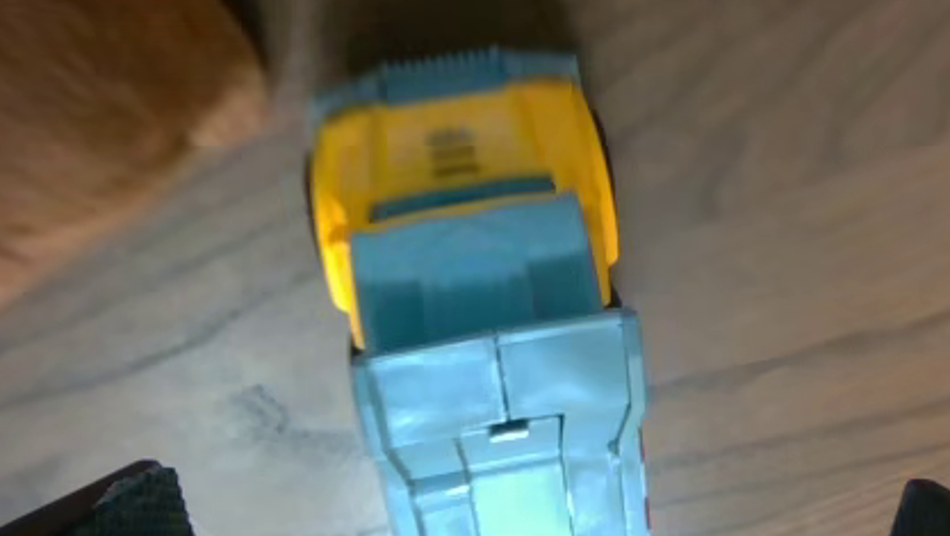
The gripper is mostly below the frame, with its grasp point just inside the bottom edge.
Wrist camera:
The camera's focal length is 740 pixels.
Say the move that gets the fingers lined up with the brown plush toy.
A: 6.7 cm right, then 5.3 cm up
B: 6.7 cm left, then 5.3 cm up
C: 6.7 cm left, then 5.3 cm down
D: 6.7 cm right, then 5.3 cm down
B: 6.7 cm left, then 5.3 cm up

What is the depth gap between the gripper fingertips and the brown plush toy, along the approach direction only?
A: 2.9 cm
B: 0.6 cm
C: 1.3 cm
A: 2.9 cm

